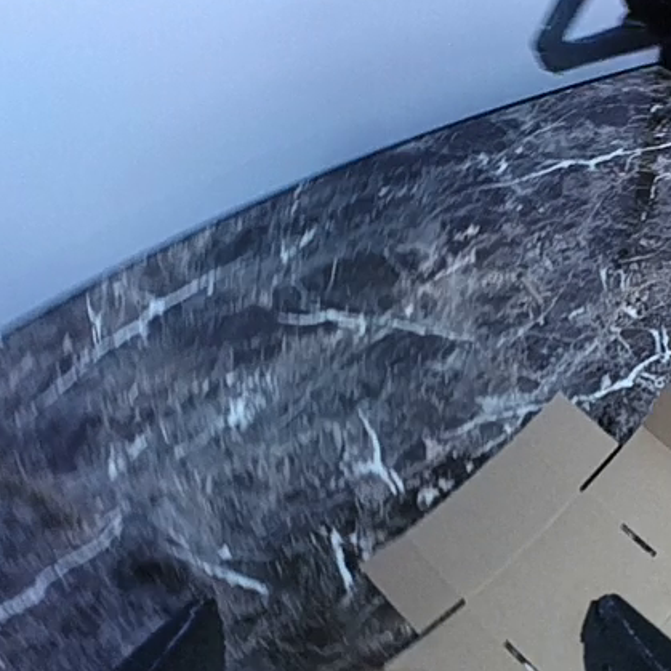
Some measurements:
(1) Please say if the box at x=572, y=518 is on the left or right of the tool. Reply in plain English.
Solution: Hmm, right.
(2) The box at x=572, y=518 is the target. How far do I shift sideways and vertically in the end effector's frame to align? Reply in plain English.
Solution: Go 11.0 centimeters right and 15.2 centimeters down.
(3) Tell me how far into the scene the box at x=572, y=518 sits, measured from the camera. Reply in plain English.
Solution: About 33.0 centimeters.
